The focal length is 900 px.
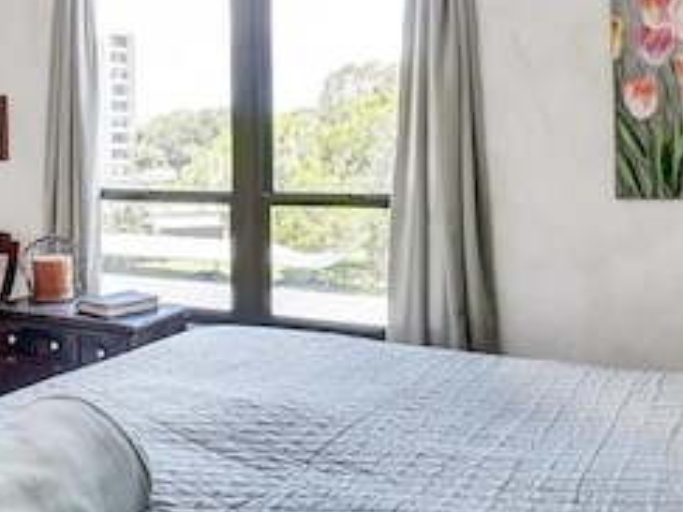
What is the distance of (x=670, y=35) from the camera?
2.88 m

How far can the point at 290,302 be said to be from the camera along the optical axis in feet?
11.9

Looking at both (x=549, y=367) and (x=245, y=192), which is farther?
(x=245, y=192)

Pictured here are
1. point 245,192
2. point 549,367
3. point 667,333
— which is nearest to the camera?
point 549,367

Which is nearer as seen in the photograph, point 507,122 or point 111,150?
point 507,122

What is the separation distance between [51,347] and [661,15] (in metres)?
2.28

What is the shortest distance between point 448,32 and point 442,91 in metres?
0.20

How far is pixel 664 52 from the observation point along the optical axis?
290 cm

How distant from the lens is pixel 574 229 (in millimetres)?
3082

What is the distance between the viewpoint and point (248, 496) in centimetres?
153

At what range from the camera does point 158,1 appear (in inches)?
146

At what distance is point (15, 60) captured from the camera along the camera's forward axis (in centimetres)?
389

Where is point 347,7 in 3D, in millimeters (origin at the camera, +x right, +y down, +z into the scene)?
(15, -948, 3377)

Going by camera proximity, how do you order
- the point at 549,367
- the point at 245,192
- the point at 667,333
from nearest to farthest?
the point at 549,367 → the point at 667,333 → the point at 245,192

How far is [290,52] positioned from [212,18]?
399 millimetres

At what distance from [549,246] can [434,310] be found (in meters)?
0.43

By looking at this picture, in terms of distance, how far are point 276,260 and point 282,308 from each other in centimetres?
19

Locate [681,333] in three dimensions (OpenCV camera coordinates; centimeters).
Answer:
(100, 21, 301)

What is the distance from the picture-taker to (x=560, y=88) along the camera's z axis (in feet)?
9.98

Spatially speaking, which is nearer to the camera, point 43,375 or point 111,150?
point 43,375

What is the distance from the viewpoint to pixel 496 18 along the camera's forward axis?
308 centimetres

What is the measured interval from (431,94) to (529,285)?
71cm

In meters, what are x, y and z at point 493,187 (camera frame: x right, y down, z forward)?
(0.49, -0.24, 3.16)
